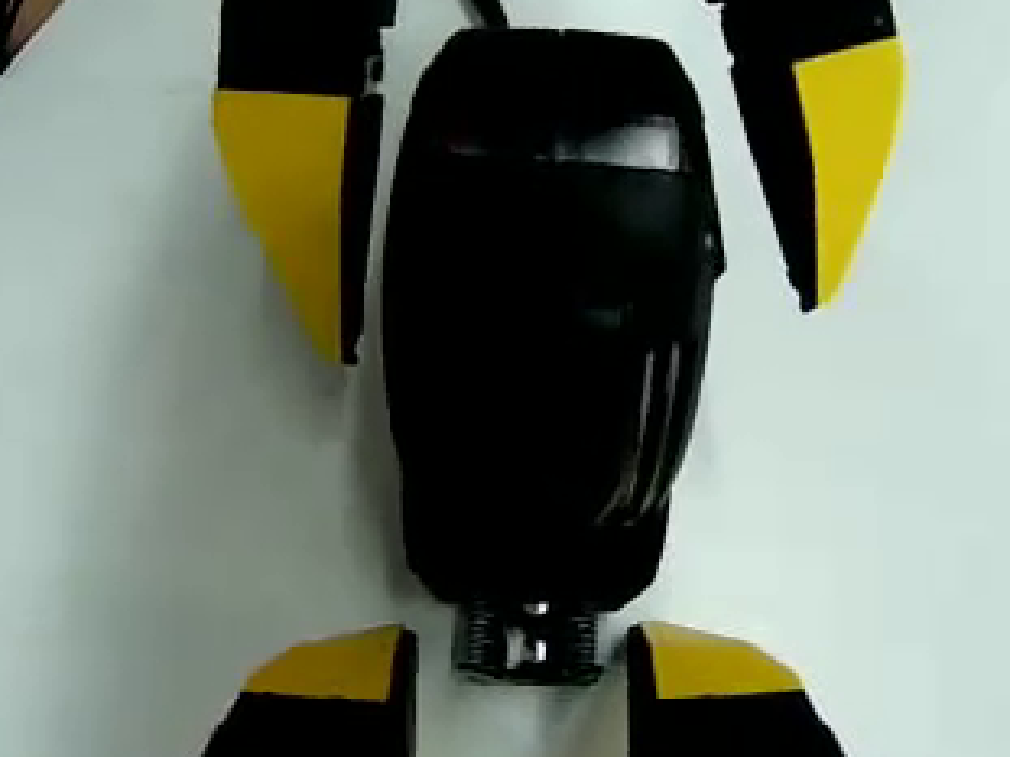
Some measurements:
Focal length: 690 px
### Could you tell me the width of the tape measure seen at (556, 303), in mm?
43 mm

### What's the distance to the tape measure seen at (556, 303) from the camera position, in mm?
83 mm or so.

